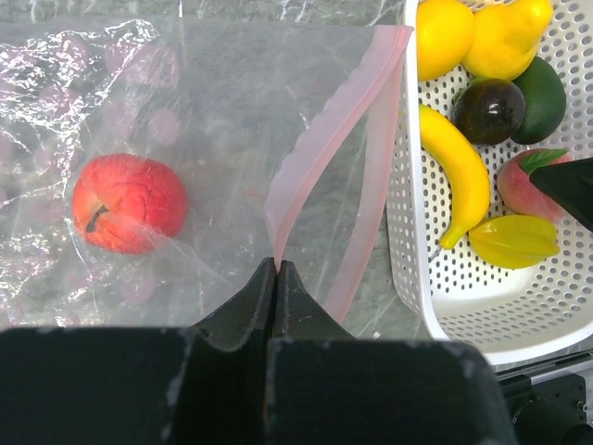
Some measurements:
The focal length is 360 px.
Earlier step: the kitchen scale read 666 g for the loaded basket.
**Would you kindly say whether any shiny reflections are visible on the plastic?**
Yes, bright glare shows on the crinkled clear plastic towards the left.

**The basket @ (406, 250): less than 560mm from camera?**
yes

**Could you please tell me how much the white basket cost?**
Sorry, I can't tell from a photo.

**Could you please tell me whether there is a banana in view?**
Yes, there is a banana in view.

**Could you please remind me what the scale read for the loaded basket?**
The scale read 666 g for the loaded basket.

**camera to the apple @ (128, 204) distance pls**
approx. 236mm

